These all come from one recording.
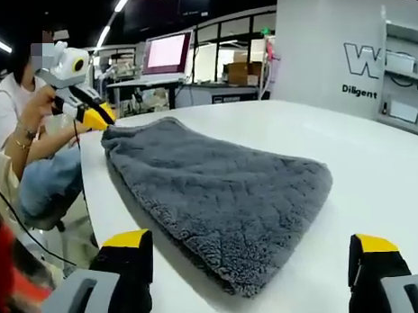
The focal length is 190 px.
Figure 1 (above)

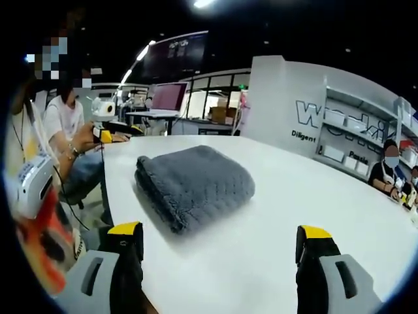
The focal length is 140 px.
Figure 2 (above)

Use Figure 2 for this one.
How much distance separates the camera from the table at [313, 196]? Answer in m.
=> 0.32 m or so.
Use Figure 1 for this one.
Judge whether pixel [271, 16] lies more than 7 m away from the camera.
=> nope
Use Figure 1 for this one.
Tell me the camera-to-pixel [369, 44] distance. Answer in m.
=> Roughly 1.53 m.
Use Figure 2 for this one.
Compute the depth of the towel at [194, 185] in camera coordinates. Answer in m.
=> Roughly 0.18 m from the viewpoint.
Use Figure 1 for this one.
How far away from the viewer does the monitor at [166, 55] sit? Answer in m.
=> Around 0.88 m.
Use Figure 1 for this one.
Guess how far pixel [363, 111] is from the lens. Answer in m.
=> Around 1.90 m.
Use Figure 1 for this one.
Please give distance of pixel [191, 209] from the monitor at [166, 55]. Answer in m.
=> ~0.95 m
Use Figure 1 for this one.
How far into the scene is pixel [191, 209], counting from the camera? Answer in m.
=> About 0.14 m from the camera.
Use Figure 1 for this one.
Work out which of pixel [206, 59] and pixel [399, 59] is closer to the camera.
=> The nearer one is pixel [399, 59].
